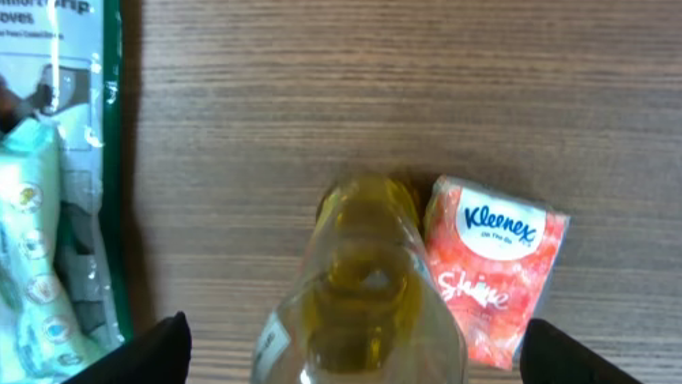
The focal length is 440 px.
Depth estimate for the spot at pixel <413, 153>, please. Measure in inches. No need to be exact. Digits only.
8

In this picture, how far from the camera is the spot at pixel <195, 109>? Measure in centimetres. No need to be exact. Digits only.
20

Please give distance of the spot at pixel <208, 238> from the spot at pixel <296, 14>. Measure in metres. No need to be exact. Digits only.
0.11

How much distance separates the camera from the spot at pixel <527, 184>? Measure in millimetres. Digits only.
199

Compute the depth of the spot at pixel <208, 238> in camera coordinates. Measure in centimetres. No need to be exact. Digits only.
22

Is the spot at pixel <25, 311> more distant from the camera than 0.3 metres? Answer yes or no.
no

